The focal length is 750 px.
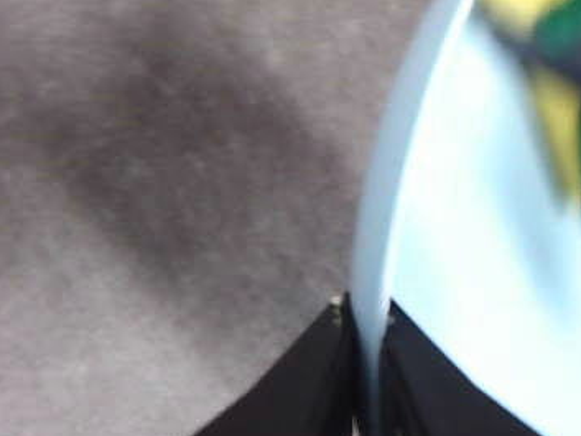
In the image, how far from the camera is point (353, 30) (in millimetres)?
293

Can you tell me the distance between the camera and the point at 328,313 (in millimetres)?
125

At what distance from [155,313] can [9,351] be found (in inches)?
1.67

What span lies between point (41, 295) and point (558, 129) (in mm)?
155

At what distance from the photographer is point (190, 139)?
0.258 m

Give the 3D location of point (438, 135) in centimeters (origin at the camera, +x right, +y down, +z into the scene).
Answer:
(2.9, -1.6, 14.5)

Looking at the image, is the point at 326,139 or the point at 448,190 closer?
the point at 448,190

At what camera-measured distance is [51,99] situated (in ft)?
0.785

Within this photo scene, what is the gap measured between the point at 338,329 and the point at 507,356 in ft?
0.203

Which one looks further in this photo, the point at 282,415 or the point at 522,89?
the point at 522,89

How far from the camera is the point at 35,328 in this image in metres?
0.228

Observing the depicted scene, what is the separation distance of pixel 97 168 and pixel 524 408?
0.149m

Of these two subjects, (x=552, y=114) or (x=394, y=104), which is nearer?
(x=394, y=104)

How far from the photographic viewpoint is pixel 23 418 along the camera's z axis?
0.224 m

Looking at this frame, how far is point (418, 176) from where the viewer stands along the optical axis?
14.3 centimetres

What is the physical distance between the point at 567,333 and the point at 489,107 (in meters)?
0.059

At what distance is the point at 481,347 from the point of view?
0.512 ft

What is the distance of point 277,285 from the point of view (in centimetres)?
26.2

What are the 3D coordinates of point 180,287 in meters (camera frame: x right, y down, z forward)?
(-0.035, 0.022, 0.249)

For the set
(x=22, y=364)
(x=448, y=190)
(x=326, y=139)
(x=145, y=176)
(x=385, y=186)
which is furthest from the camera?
(x=326, y=139)

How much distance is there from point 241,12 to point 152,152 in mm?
63

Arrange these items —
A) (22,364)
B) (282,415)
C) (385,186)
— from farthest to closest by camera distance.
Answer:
(22,364) → (385,186) → (282,415)

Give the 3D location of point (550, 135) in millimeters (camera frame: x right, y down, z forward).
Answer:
(58, -18, 161)
